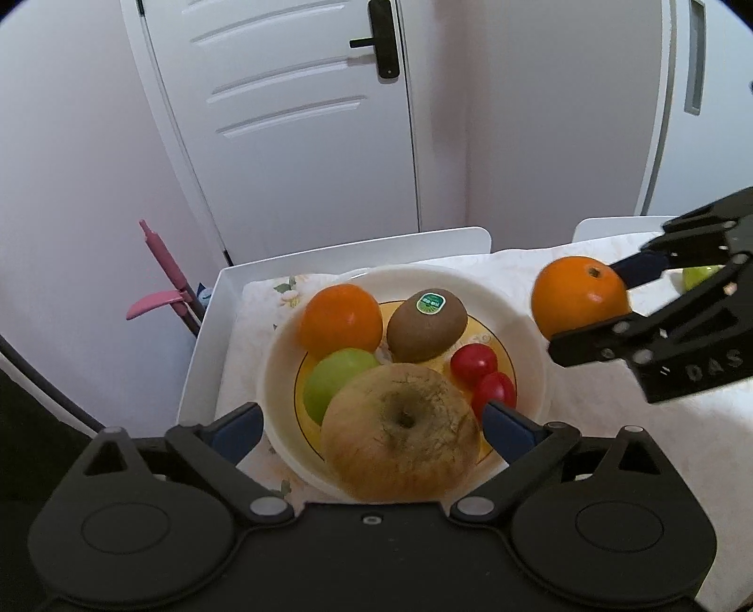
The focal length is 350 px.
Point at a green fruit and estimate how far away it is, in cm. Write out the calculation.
Pixel: (333, 373)
Edges: (305, 408), (362, 350)
Apparent size = sqrt((362 - 305)**2 + (408 - 350)**2) = 81 px
True size ~ 5.0 cm
Depth = focal length * true size / apparent size = 350 * 5.0 / 81 = 21.6 cm
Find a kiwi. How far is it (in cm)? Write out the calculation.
Pixel: (429, 321)
Edges: (388, 343), (463, 306)
Apparent size = sqrt((463 - 388)**2 + (343 - 306)**2) = 84 px
True size ~ 6.3 cm
Depth = focal length * true size / apparent size = 350 * 6.3 / 84 = 26.2 cm
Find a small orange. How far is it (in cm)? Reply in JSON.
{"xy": [576, 292], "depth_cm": 14.9}
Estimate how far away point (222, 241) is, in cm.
123.9
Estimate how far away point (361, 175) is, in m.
1.123
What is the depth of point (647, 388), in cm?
9.3
